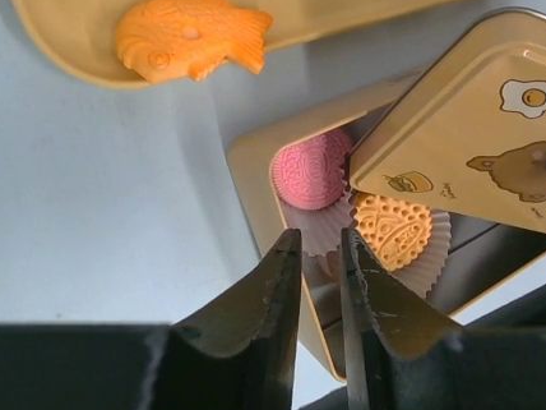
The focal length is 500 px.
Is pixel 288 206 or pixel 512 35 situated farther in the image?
pixel 288 206

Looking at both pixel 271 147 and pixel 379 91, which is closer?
pixel 271 147

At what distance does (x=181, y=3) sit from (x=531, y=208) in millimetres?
167

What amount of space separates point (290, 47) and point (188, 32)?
6.0 cm

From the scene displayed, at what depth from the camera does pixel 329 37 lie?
240 mm

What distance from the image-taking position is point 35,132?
0.20 meters

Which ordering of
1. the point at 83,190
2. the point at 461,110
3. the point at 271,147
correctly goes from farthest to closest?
the point at 83,190
the point at 271,147
the point at 461,110

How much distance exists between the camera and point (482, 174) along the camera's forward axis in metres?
0.19

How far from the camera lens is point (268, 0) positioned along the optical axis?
0.727 feet

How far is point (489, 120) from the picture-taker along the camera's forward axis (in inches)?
6.30

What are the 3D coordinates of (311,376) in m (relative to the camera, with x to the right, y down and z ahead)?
(0.022, 0.094, 0.278)

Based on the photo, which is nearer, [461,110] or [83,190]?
[461,110]

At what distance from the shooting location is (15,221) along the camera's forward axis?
0.21 m

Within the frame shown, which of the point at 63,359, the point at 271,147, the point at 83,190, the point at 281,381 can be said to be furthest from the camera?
the point at 83,190

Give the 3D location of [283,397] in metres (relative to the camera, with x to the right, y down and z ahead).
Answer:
(0.002, 0.035, 0.093)

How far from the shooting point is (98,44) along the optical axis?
0.20m

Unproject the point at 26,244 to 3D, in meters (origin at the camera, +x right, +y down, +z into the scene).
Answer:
(-0.097, 0.015, 0.209)

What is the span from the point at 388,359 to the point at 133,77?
0.18 metres

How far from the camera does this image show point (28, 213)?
0.678 ft

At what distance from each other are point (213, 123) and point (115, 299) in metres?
0.09

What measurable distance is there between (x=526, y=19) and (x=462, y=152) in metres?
0.06

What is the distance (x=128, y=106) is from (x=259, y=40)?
6.1 centimetres

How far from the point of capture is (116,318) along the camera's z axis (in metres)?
0.23
